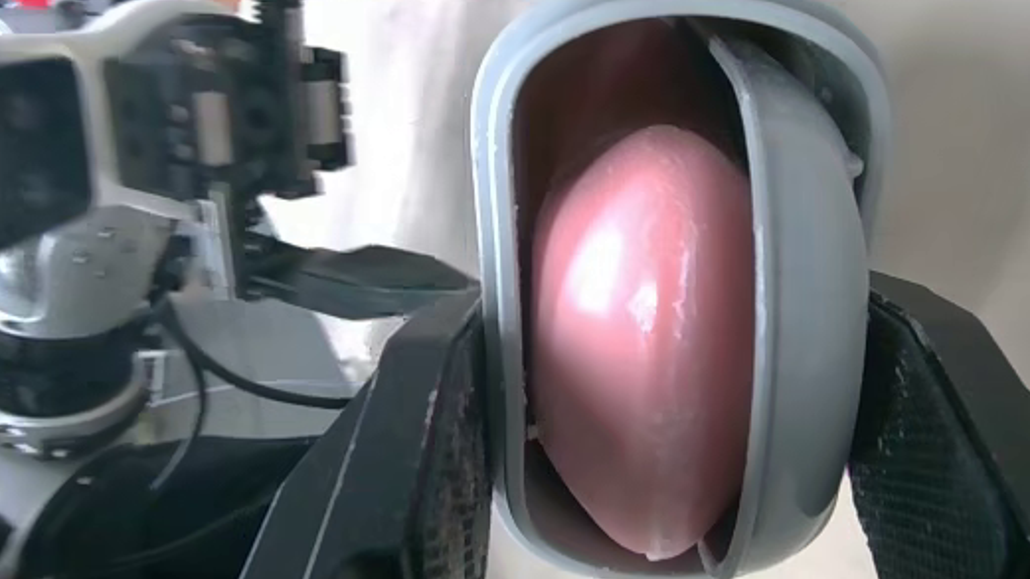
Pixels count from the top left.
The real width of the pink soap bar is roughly 0.9 in.
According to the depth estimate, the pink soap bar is 2.6 in from the camera.
